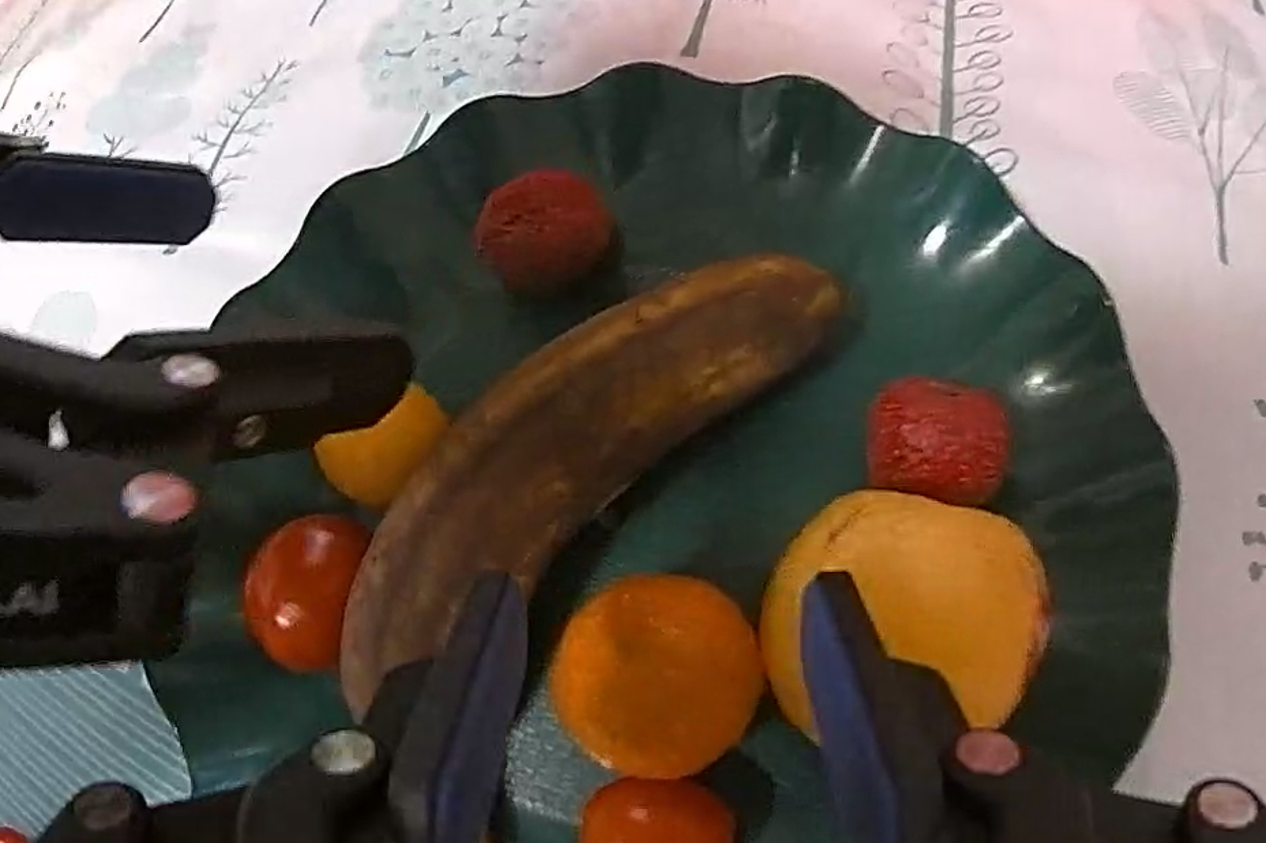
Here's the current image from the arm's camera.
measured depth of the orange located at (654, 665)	14.3 cm
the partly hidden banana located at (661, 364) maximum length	12.3 cm
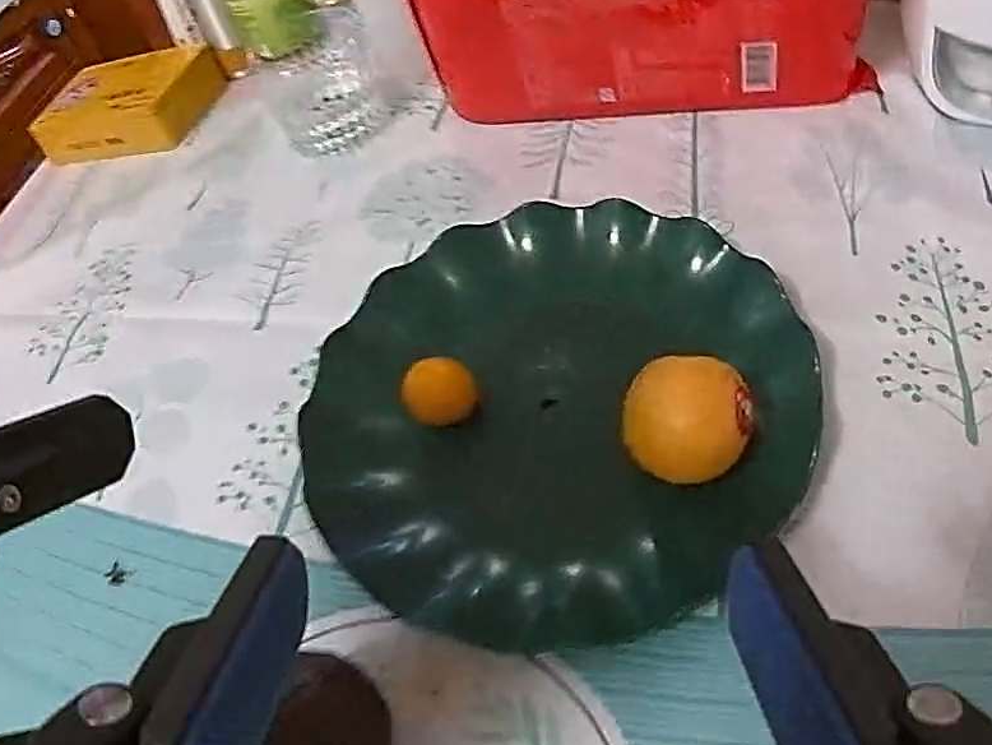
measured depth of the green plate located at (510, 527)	33.2 cm
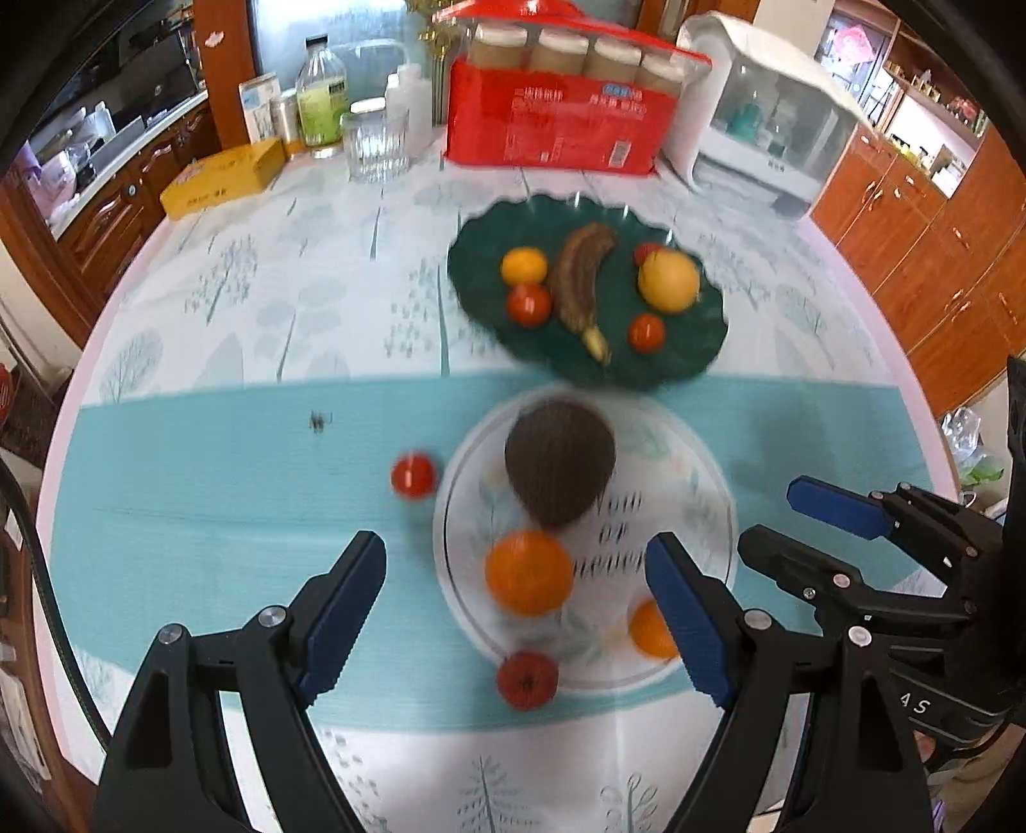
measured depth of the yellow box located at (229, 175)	33.2 cm
